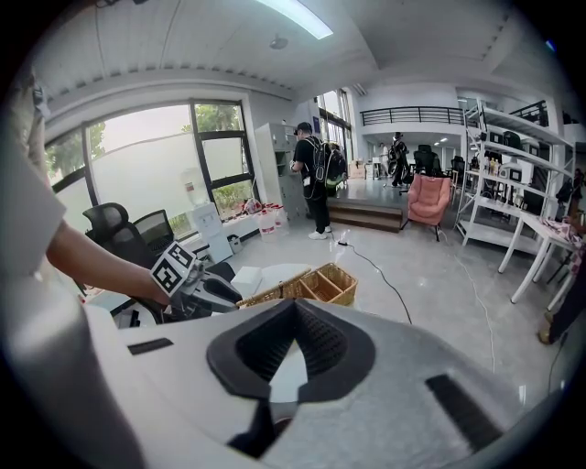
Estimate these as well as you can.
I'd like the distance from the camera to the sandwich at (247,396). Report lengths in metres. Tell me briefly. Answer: This photo doesn't show any sandwich.
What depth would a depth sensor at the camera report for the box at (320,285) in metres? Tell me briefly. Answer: Depth: 0.43m.
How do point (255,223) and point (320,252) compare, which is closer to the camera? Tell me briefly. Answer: Point (320,252), by the look of it.
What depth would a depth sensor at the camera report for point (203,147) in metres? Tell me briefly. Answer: 1.81m, roughly.
